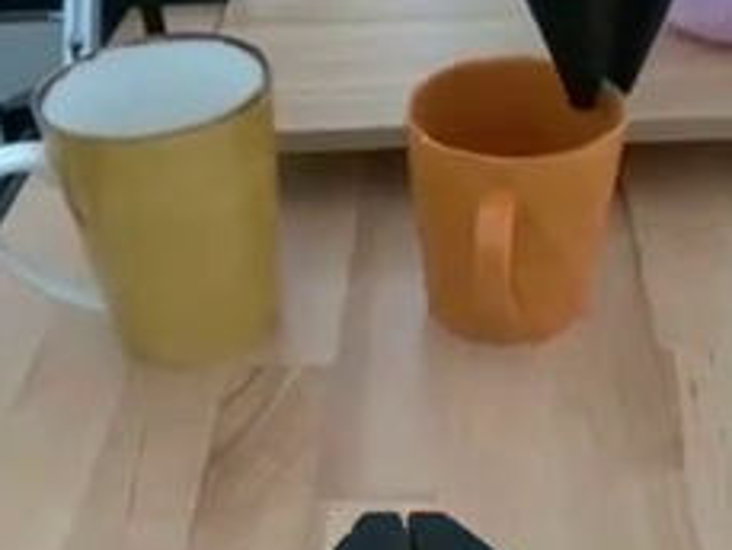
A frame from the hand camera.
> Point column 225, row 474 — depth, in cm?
That's 40.4 centimeters.
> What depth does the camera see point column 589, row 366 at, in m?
It's about 0.446 meters away.
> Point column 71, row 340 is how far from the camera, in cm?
Roughly 47.7 centimeters.
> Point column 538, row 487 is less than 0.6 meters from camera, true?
yes
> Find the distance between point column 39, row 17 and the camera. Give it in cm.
That's 81.9 centimeters.
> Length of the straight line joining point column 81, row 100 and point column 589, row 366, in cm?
Roughly 23.8 centimeters in a straight line.
